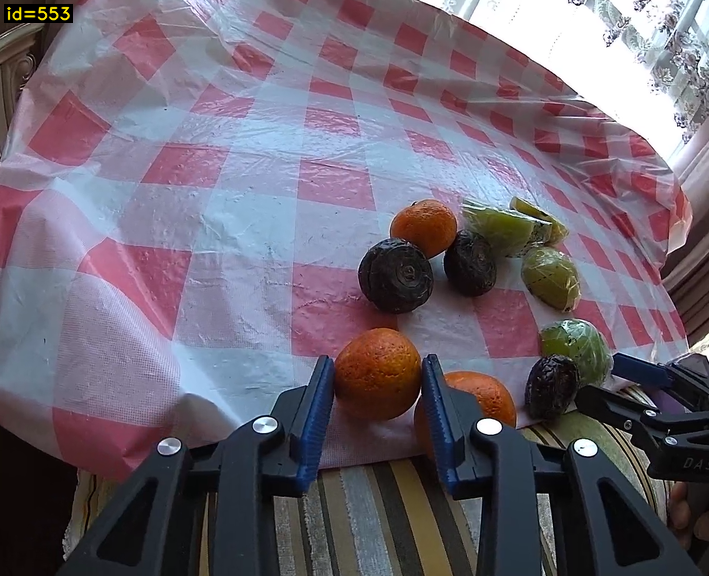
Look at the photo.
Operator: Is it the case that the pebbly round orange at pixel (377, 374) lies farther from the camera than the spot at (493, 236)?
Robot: no
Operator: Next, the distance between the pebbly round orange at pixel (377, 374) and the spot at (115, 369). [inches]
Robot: 3.8
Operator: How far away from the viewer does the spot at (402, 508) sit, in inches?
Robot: 4.2
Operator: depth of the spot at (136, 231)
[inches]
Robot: 6.1
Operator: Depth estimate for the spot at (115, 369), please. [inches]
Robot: 3.5
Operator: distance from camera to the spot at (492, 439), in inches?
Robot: 2.6
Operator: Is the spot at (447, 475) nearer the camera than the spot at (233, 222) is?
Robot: yes
